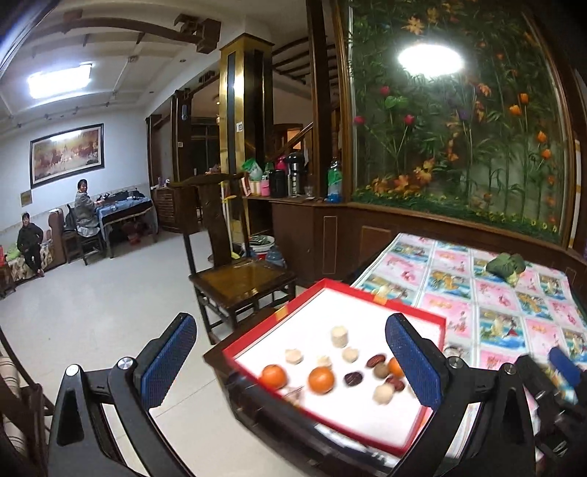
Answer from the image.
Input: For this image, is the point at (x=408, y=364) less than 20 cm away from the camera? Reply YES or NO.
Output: YES
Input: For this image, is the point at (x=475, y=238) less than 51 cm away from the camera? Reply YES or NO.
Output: NO
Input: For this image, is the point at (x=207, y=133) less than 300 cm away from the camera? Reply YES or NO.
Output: NO
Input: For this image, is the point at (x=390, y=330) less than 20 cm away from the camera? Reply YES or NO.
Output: YES
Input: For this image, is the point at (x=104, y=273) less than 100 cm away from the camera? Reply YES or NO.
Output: NO
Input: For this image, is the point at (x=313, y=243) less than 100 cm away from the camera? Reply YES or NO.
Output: NO
